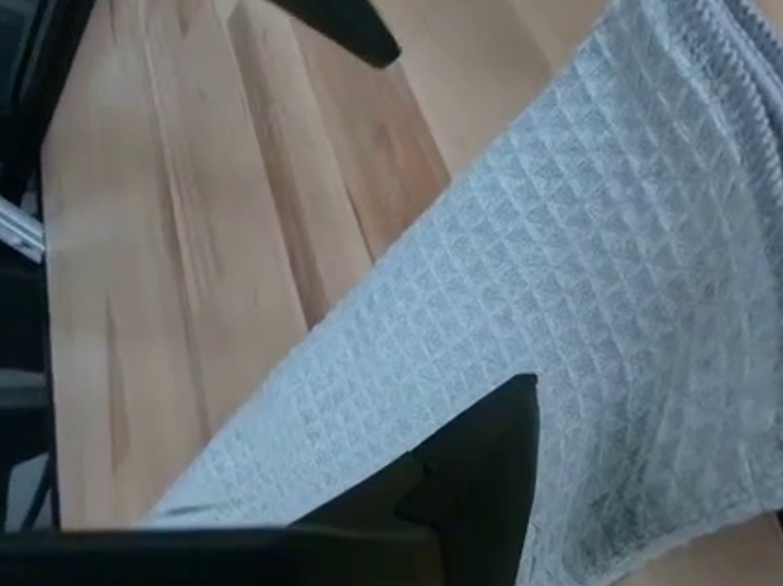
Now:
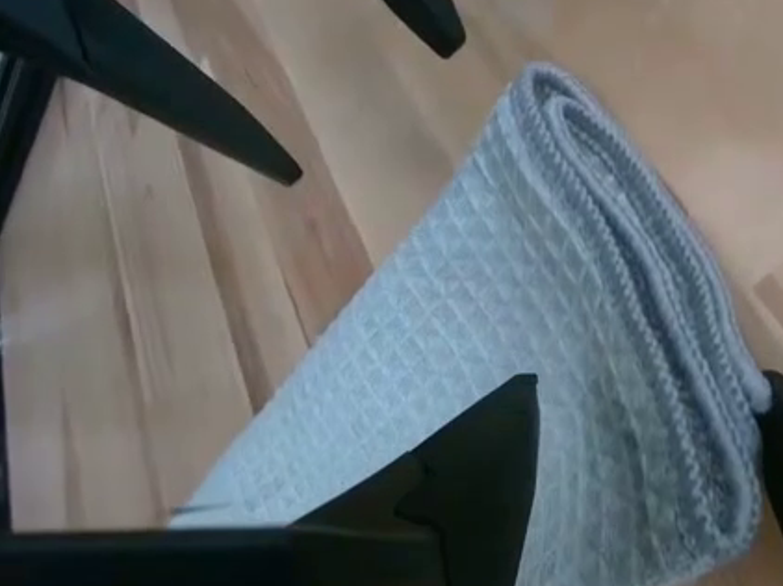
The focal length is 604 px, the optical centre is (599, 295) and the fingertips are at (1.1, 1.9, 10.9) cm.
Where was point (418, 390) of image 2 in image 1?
[504, 303]
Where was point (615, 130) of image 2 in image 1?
[765, 20]
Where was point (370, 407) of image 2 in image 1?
[447, 319]
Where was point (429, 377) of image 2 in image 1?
[518, 289]
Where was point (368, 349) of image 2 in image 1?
[449, 256]
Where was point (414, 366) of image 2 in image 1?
[501, 276]
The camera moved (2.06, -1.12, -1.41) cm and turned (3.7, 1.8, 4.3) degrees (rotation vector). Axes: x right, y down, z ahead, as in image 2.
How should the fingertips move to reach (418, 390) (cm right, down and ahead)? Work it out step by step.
Same point in image 1: (504, 303)
Lens distortion: small
Corrected for the turn = (504, 303) rotated by (-3.7, -1.8, -4.3) degrees = (486, 350)
Parallax in x = 486 - 418 = 68 px
Pixels from centre = 486 - 599 = -113 px
Depth = (focal length * move right - pixels from centre * move ahead) / parallax = (604 * 2.06 - (-113) * (-1.41)) / 68 = (1244.24 - 159.33) / 68 = 1084.91 / 68 = 16.0 cm
Right of the camera = (x - centre x) * depth / focal length = (418 - 599) * 16.0 / 604 = -4.8 cm
Down from the camera = (y - centre y) * depth / focal length = (390 - 295) * 16.0 / 604 = 2.5 cm
From the fingertips = (right, down, depth) - fingertips = (-4.8, 2.5, 16.0) - (1.1, 1.9, 10.9) = (-5.9, 0.6, 5.1) cm
Would closing now pinch that exact spot? no
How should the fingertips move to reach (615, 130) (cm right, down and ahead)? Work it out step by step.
Same point in image 1: (765, 20)
Lens distortion: small
Corrected for the turn = (765, 20) rotated by (-3.7, -1.8, -4.3) degrees = (722, 57)
Parallax in x = 722 - 615 = 107 px
Pixels from centre = 722 - 599 = 123 px
Depth = (focal length * move right - pixels from centre * move ahead) / parallax = (604 * 2.06 - 123 * (-1.41)) / 107 = (1244.24 - (-173.43)) / 107 = 1417.67 / 107 = 13.2 cm
Right of the camera = (x - centre x) * depth / focal length = (615 - 599) * 13.2 / 604 = 0.3 cm
Down from the camera = (y - centre y) * depth / focal length = (130 - 295) * 13.2 / 604 = -3.6 cm
From the fingertips = (right, down, depth) - fingertips = (0.3, -3.6, 13.2) - (1.1, 1.9, 10.9) = (-0.8, -5.5, 2.3) cm
Would closing now pinch that exact spot? no
